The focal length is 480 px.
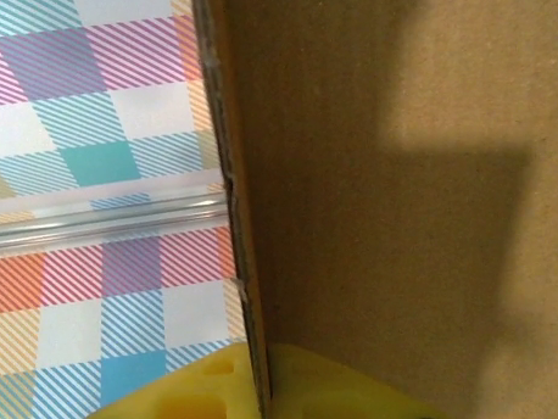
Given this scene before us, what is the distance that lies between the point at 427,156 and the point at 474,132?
11 mm

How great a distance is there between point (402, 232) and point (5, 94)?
523mm

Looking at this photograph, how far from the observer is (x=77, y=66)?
1.588 ft

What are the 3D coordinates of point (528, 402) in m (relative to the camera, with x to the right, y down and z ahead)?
(0.072, 0.055, 0.142)

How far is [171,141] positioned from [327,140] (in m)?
0.552

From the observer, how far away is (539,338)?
0.427ft

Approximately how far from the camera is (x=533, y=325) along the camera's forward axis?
12.7 cm

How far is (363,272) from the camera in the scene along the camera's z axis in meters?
0.107

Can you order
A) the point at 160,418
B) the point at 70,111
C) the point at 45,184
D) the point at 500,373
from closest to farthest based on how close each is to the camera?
the point at 160,418
the point at 500,373
the point at 70,111
the point at 45,184

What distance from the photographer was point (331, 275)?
4.14 inches

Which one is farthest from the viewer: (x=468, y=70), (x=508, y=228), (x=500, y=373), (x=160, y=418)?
(x=500, y=373)

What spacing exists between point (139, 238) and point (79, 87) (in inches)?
11.16

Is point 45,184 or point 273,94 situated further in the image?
point 45,184

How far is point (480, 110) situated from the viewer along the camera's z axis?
0.095 m

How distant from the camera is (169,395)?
71 mm

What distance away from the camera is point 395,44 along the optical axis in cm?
8.3

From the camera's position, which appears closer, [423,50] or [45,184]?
[423,50]

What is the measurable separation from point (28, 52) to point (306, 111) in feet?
1.553

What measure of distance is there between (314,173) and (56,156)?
1.924 ft

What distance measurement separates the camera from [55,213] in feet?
2.315

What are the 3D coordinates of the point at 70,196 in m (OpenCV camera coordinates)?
(-0.302, -0.018, 0.677)

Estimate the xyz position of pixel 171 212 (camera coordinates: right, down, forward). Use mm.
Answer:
(-166, 4, 730)

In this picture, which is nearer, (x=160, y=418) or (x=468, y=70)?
(x=160, y=418)
